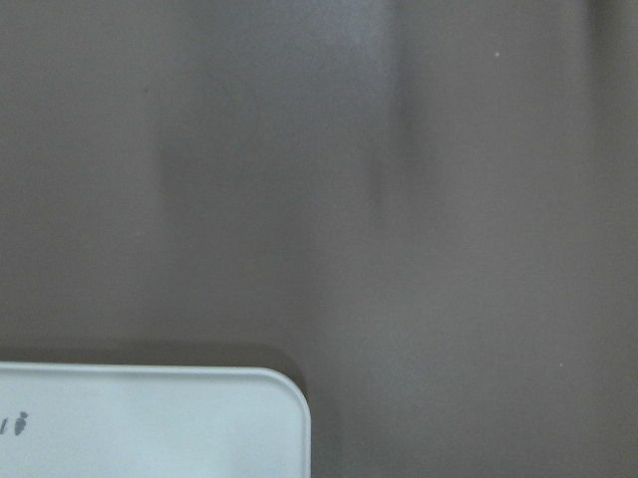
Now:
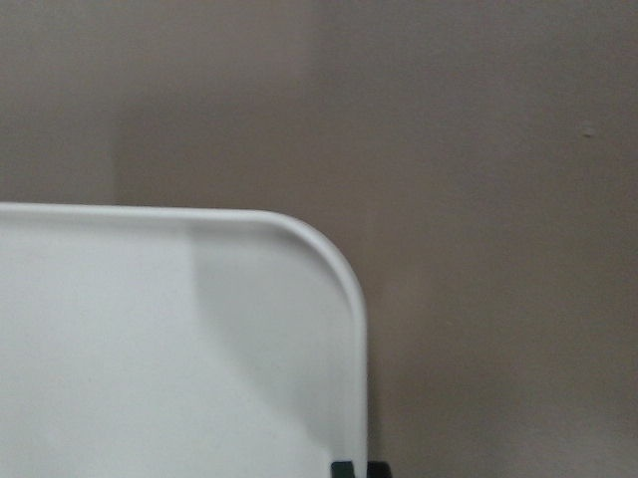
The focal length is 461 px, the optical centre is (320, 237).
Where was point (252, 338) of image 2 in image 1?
out of view
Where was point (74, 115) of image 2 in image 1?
out of view
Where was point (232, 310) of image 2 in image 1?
out of view
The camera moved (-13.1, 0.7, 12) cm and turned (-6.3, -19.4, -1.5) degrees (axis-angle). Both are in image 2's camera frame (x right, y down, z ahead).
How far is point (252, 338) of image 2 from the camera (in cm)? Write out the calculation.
In image 1: out of view, so can't triangulate
Depth by eye ≈ 22.0 cm
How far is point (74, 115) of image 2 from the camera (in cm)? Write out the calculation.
In image 1: out of view, so can't triangulate
Depth by eye ≈ 30.2 cm
